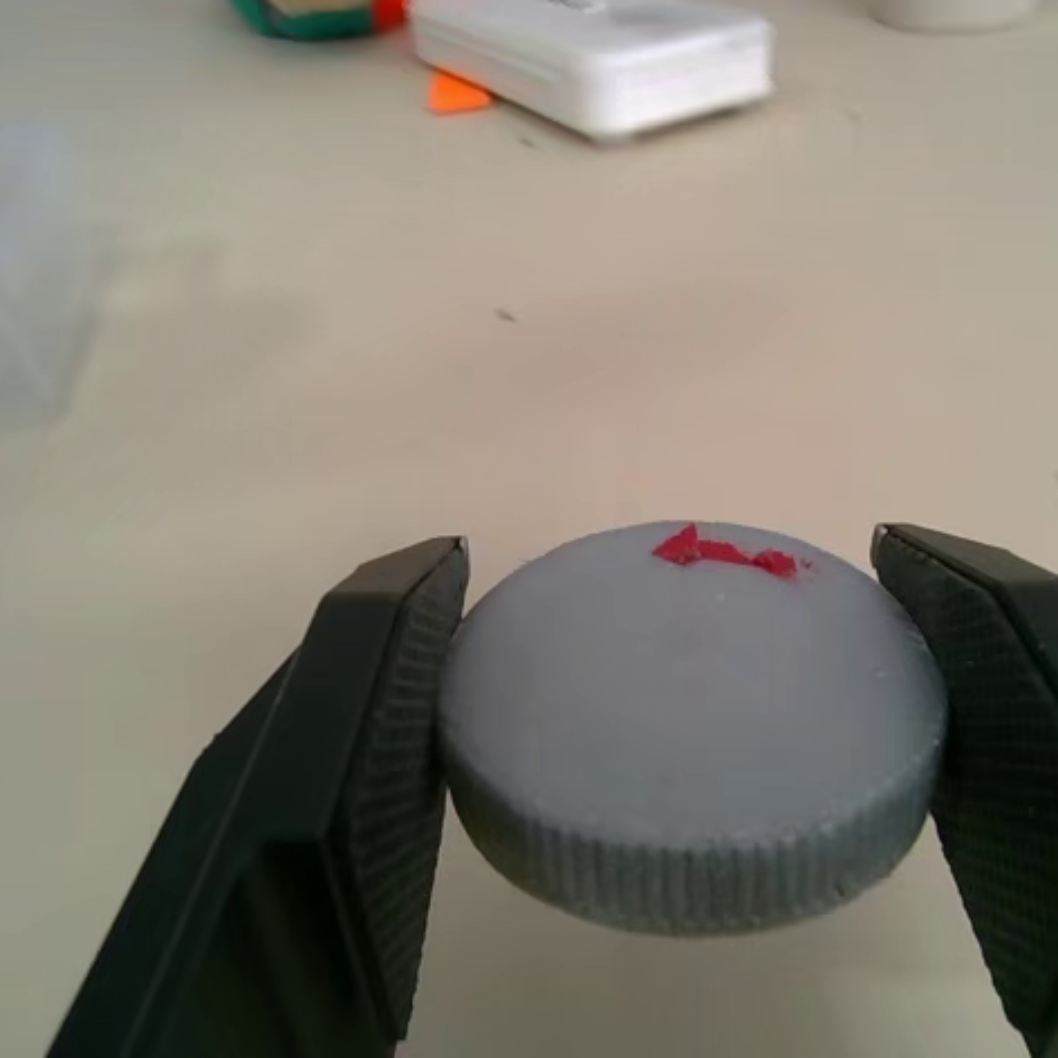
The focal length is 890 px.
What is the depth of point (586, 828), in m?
0.066
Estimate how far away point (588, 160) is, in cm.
33.0
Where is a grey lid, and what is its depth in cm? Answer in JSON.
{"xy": [695, 725], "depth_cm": 7.4}
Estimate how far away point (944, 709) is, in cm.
7.8
